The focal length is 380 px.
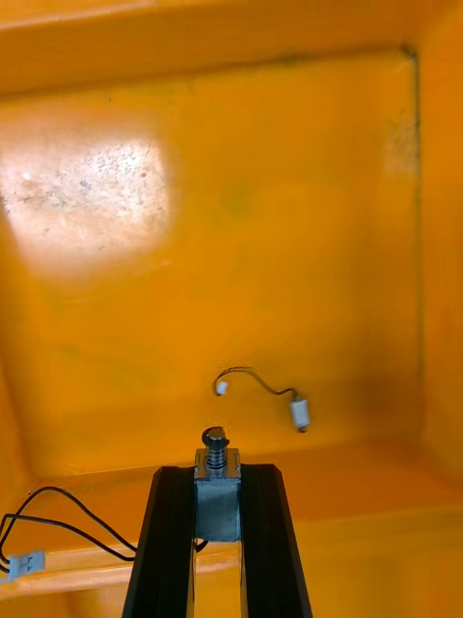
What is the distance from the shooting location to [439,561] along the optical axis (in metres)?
0.302

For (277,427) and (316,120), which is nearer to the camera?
(316,120)

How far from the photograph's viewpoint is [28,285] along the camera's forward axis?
259 mm

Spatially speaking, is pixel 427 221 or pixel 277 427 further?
pixel 277 427

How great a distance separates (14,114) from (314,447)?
1.011 ft

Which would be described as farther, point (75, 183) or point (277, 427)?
point (277, 427)

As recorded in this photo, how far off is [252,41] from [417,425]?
11.14 inches

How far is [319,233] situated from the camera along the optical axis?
0.254 m

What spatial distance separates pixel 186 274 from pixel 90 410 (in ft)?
0.406

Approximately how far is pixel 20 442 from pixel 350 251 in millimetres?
275

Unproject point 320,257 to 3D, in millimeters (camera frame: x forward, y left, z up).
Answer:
(257, -67, 29)

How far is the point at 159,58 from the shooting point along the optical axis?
0.219 meters

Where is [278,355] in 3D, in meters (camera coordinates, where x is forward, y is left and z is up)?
(0.270, -0.040, -0.040)

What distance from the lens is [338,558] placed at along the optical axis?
228 millimetres

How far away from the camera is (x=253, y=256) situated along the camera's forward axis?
0.257m

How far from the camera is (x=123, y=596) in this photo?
0.309m

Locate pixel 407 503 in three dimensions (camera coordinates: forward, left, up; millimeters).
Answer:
(228, -113, -124)

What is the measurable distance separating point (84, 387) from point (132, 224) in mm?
122

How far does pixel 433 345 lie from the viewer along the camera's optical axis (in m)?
0.258

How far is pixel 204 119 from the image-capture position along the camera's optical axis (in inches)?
9.44

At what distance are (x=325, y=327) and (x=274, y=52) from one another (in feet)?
0.585
